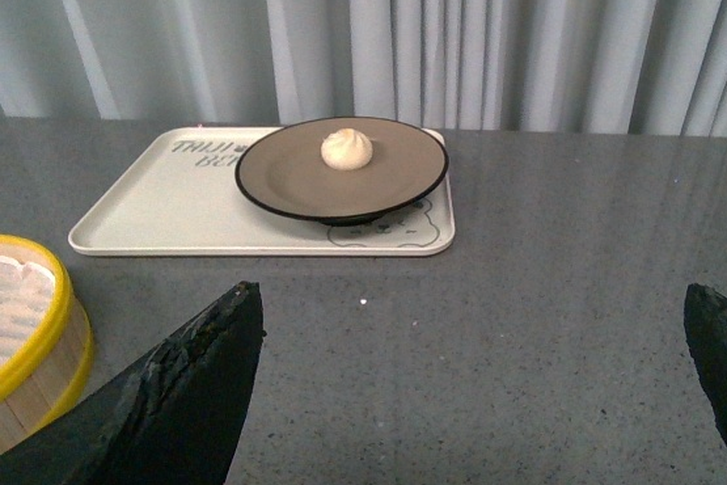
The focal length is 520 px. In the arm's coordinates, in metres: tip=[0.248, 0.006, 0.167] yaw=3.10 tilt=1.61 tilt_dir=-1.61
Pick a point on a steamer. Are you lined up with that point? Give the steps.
Steamer: at (33, 340)
Spot straight below the gripper: below the image
Gap right in the image ≈ -0.253 m
Gap up in the image ≈ 0.160 m
Image right, in the arm's axes = (cos(yaw), sin(yaw)) = (cos(3.10), sin(3.10)) = (-0.999, 0.042)
Image up, in the arm's axes = (-sin(yaw), cos(yaw)) = (-0.042, -0.999)
Move = gap right × image right + gap up × image up = -0.253 × (-0.999, 0.042) + 0.160 × (-0.042, -0.999) = (0.246, -0.170) m
New position = tip + move = (0.248, 0.006) + (0.246, -0.170) = (0.494, -0.164) m
Length of the move = √(0.246² + (-0.170)²) = 0.299 m
Lined up (within 0.02 m)? 0.299 ≥ 0.02, so no
